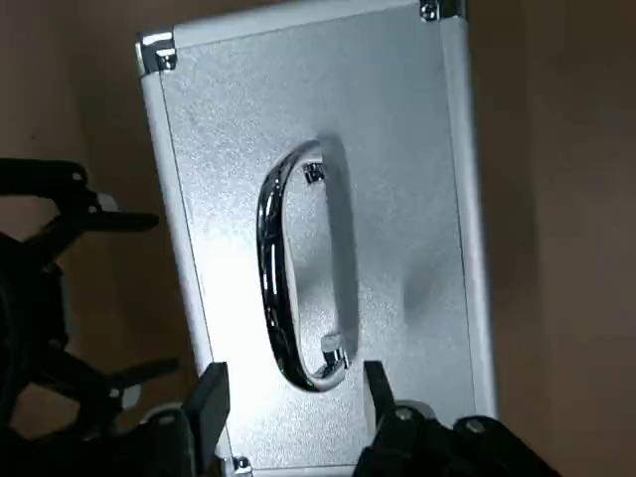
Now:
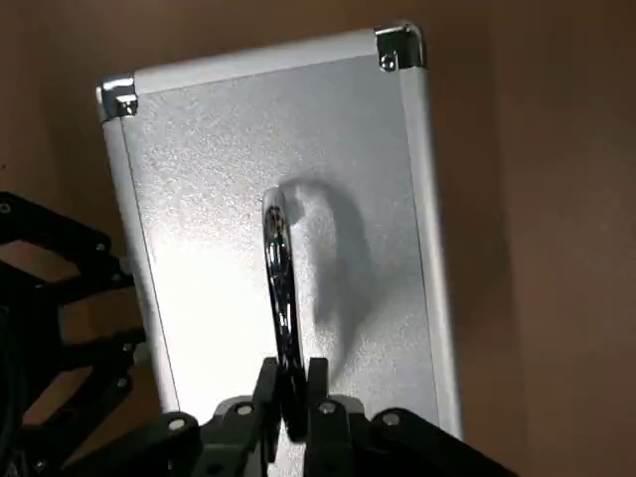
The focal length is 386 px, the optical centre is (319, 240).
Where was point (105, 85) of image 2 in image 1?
[145, 40]
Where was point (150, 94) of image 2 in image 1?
[189, 48]
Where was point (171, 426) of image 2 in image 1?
on the gripper
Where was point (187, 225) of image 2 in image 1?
[224, 179]
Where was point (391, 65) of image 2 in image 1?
[431, 15]
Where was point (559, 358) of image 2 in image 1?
[583, 330]
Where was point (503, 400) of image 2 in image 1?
[524, 372]
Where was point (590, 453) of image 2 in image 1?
[611, 425]
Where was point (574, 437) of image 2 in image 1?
[595, 409]
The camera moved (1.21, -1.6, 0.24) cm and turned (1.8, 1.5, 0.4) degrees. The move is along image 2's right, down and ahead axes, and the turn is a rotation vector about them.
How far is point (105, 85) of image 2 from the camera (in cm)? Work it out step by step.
In image 1: (145, 40)
Lens distortion: small
Without the rotation = (145, 40) rotated by (-1.8, -1.5, -0.4) degrees = (134, 54)
Shift in y = 54 - 85 = -31 px
Pixels from centre = 54 - 240 = -186 px
Depth = (focal length * move down - pixels from centre * move ahead) / shift = (386 * (-1.6) - (-186) * 0.24) / (-31) = (-617.6 - (-44.64)) / (-31) = -572.96 / (-31) = 18.5 cm
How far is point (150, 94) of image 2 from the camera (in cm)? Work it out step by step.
In image 1: (189, 48)
Lens distortion: small
Without the rotation = (189, 48) rotated by (-1.8, -1.5, -0.4) degrees = (178, 62)
Shift in y = 62 - 94 = -32 px
Pixels from centre = 62 - 240 = -178 px
Depth = (focal length * move down - pixels from centre * move ahead) / shift = (386 * (-1.6) - (-178) * 0.24) / (-32) = (-617.6 - (-42.72)) / (-32) = -574.88 / (-32) = 18.0 cm
